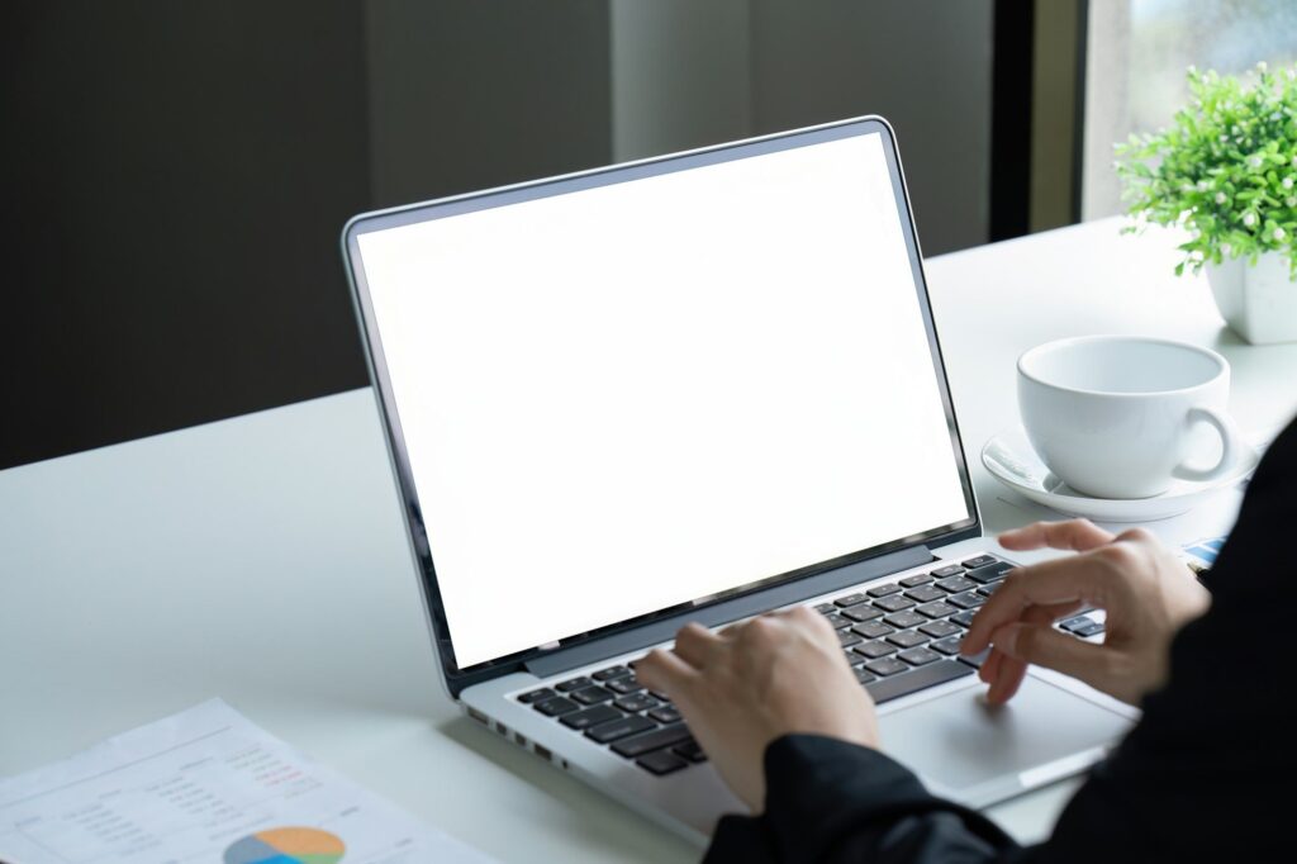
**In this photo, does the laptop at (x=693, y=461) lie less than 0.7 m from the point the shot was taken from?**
nope

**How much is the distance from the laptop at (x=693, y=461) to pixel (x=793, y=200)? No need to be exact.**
14 cm

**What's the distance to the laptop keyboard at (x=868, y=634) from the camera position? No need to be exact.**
116 cm

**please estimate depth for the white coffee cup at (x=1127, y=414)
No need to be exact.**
130 cm

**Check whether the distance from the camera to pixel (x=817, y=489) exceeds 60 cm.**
yep

